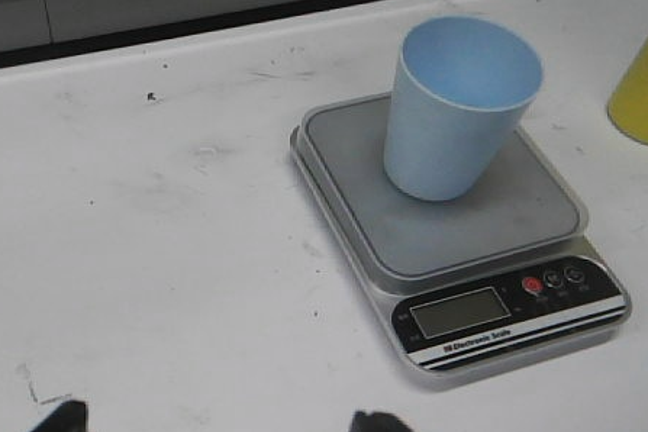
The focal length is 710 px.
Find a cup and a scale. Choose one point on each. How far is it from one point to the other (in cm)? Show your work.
Cup: at (468, 77), depth: about 41.4 cm
Scale: at (484, 281), depth: about 41.6 cm
Gap in the image plane: about 11.9 cm
Depth gap = 41.6 - 41.4 = 0.2 cm
Distance = sqrt(gap in the image plane^2 + depth gap^2) = sqrt(11.9^2 + 0.2^2) = 11.9 cm
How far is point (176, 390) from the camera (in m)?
0.391
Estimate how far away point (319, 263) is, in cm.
44.5
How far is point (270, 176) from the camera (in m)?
0.485
